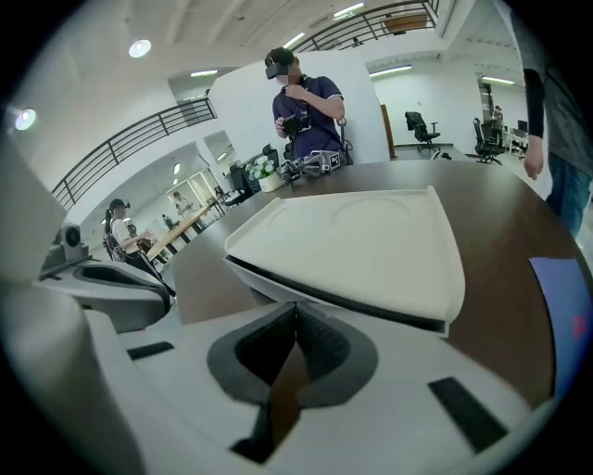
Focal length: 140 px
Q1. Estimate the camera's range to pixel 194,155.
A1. About 3.21m.

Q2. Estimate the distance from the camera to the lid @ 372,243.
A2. About 0.10m.

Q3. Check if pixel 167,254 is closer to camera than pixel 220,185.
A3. Yes.

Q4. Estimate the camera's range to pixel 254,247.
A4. About 0.17m.

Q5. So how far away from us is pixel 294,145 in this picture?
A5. About 0.84m.

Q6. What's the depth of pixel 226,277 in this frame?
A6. About 0.26m.

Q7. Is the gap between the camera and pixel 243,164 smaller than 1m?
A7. No.

